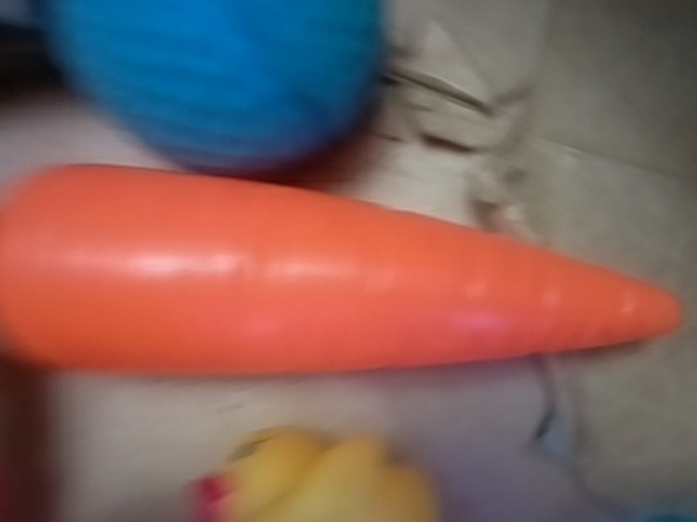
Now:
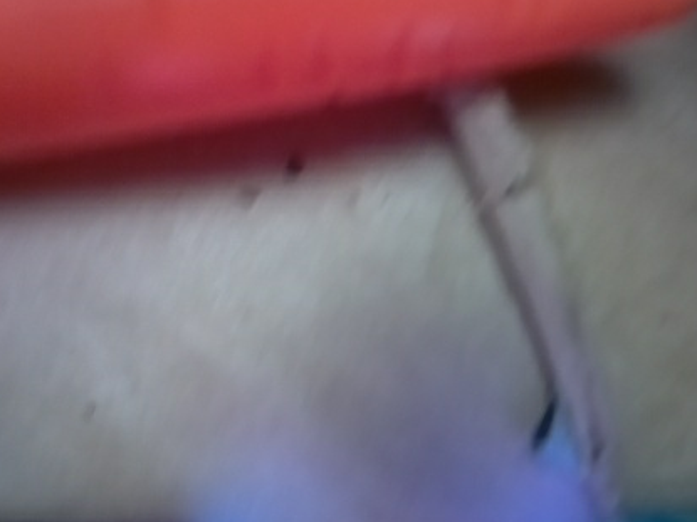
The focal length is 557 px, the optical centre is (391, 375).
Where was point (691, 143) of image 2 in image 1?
[655, 223]
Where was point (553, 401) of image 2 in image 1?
[551, 411]
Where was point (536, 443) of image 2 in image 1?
[537, 437]
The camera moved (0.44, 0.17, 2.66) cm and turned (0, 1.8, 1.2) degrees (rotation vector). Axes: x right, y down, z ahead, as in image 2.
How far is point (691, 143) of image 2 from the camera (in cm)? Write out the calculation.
In image 1: (655, 223)
Lens distortion: too large to triangulate
Estimated depth ≈ 6.3 cm
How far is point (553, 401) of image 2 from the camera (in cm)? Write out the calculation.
In image 1: (551, 411)
Lens distortion: small
Without the rotation = (551, 411) rotated by (0, -1.8, -1.2) degrees = (533, 408)
Shift in x = 533 - 553 = -20 px
Pixels from centre = 533 - 391 = 142 px
Depth = (focal length · move right - pixels from centre · move ahead) / shift = (557 · 0.44 - 142 · 2.66) / (-20) = (245.08 - 377.72) / (-20) = -132.64 / (-20) = 6.6 cm
